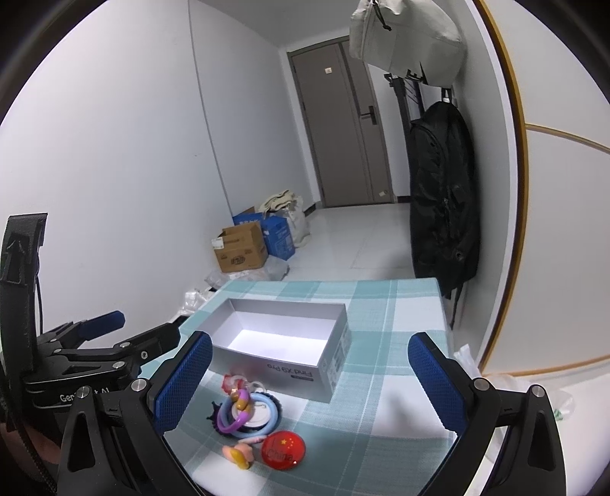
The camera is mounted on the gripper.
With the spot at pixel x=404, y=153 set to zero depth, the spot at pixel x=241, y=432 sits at -1.91 m.
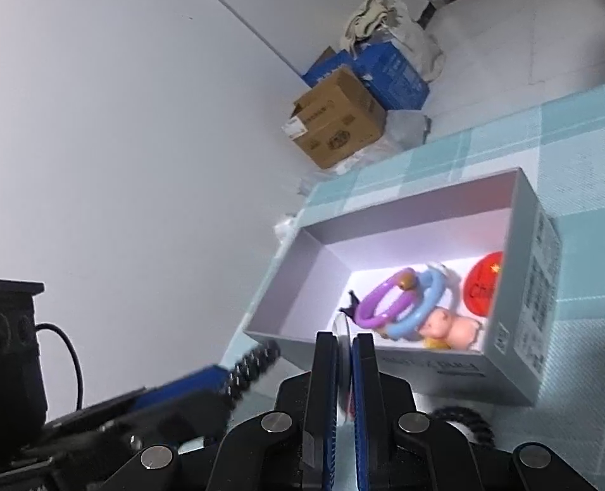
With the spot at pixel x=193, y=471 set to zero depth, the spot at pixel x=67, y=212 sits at 0.85 m.
